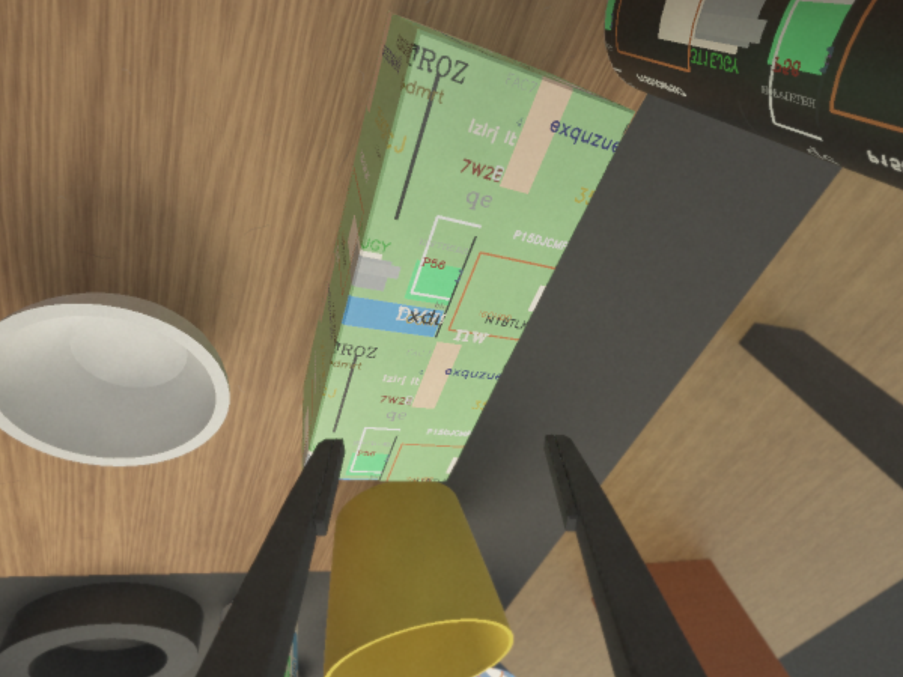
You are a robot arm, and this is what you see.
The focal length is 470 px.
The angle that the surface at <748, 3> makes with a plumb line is 0 degrees.
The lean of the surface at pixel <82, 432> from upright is 22 degrees.
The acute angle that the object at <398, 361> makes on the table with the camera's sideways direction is 70 degrees.
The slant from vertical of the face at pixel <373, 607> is 5 degrees.
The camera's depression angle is 49 degrees.
